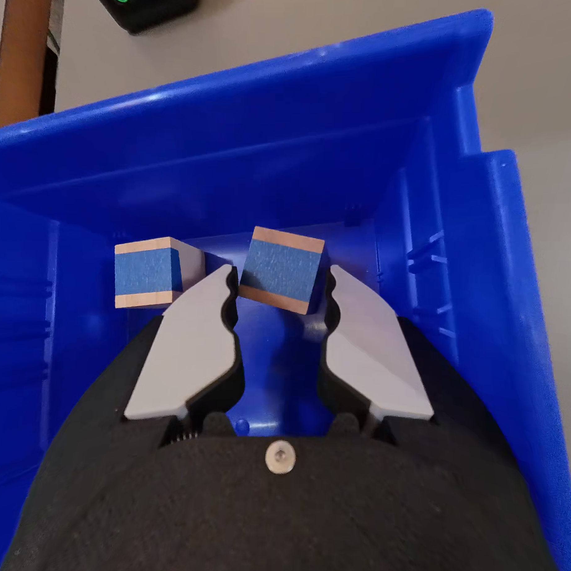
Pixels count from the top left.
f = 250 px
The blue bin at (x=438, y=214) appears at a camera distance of 0.081 meters.
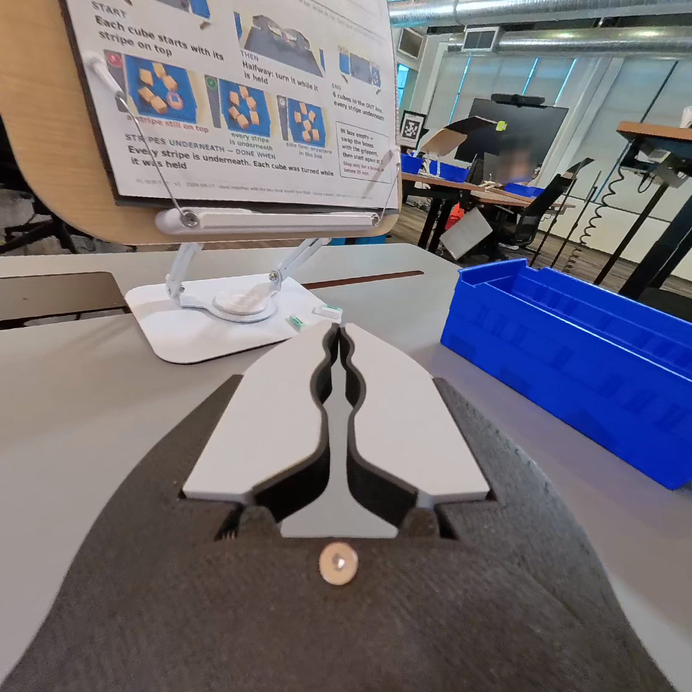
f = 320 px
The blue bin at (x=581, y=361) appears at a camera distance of 0.316 meters.
